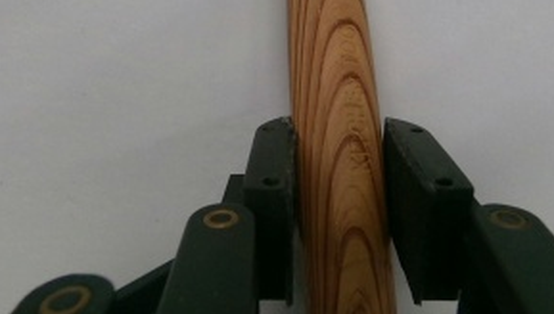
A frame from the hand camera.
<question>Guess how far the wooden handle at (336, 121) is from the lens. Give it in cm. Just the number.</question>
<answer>8.7</answer>
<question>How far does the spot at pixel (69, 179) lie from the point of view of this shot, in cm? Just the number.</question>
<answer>11.2</answer>
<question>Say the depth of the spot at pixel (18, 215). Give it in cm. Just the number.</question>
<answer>11.1</answer>
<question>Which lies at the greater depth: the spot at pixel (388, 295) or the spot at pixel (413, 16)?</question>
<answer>spot at pixel (413, 16)</answer>
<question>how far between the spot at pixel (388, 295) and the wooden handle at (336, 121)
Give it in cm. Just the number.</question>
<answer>3.6</answer>
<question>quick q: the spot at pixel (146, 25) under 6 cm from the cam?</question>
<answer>no</answer>
